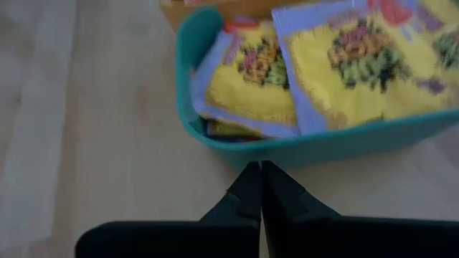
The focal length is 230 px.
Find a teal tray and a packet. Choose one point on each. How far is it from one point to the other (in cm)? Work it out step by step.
Teal tray: at (295, 153), depth ≈ 11.3 cm
Packet: at (241, 97), depth ≈ 12.0 cm
Offset in the image plane ≈ 3.8 cm
Depth offset = 12.0 - 11.3 = 0.7 cm
Straight-line distance = √(offset in the image plane² + depth offset²) = √(3.8² + 0.7²) = 3.9 cm
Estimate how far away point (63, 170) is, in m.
0.172
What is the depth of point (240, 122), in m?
0.116
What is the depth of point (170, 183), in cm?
15.5
